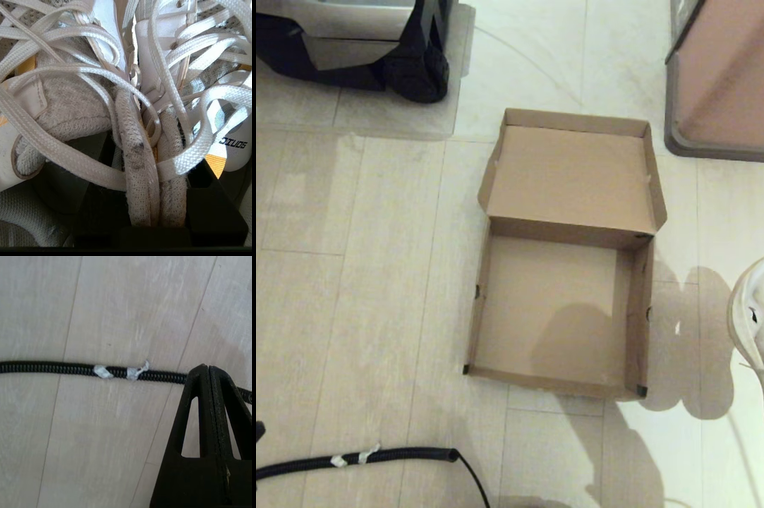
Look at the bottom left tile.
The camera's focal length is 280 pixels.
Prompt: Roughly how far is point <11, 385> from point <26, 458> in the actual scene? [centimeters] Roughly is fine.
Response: about 17cm

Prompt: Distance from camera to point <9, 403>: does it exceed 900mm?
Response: no

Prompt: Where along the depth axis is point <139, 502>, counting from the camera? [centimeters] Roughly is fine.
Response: about 65cm

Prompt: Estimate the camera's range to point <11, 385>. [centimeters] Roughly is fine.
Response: about 57cm

